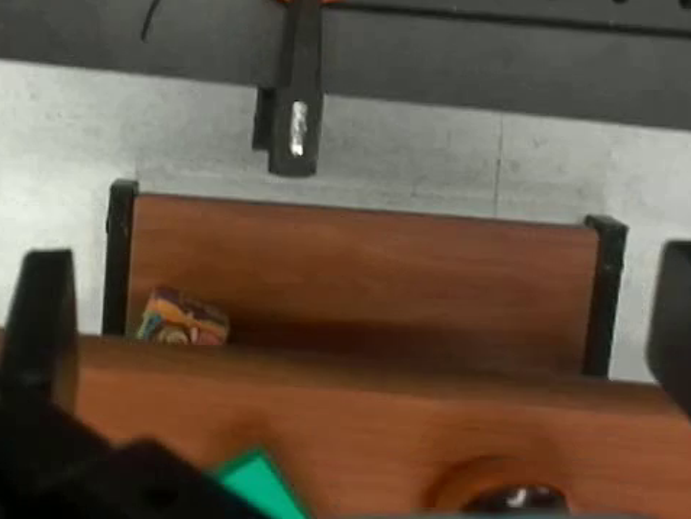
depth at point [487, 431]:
430 mm
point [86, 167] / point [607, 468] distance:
877 mm
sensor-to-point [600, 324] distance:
1184 mm
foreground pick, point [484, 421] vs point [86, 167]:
point [484, 421]
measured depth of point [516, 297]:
1164 mm
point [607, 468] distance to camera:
436 mm
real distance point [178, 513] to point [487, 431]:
350 mm
